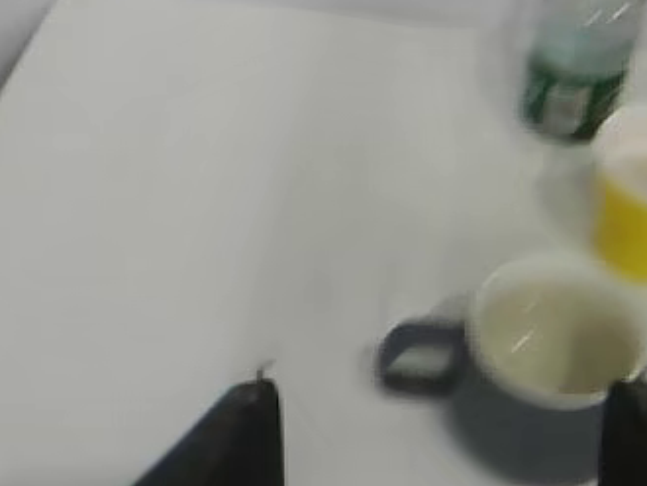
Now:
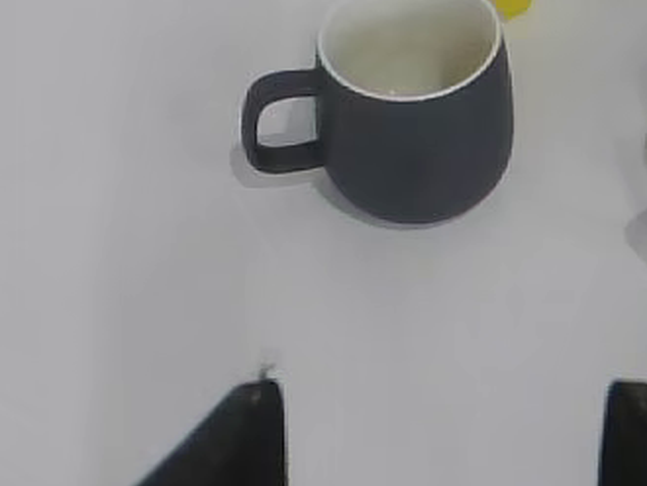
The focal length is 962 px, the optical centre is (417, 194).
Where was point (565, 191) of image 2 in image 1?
out of view
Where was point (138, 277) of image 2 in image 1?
hidden
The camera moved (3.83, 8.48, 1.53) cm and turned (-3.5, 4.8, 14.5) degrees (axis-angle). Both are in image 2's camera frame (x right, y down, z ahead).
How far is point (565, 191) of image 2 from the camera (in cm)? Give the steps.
Same point in image 1: out of view, so can't triangulate
Depth: about 44.7 cm
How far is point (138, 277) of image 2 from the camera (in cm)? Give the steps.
Same point in image 1: hidden, so can't triangulate
Depth: about 42.5 cm
